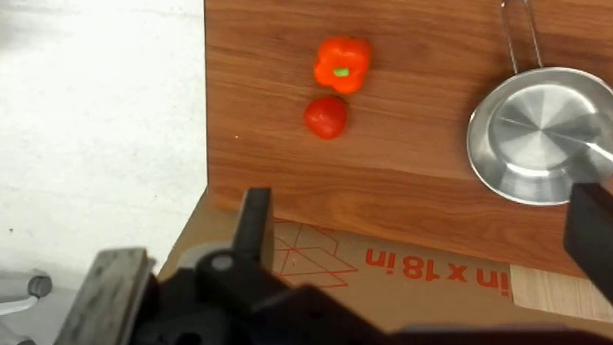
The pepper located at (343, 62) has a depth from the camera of 45.1 centimeters.
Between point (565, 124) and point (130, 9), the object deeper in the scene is point (130, 9).
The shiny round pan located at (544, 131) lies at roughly 49.5 centimeters from the camera.
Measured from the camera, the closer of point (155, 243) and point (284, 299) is point (284, 299).
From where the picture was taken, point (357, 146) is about 55.7 centimeters away.
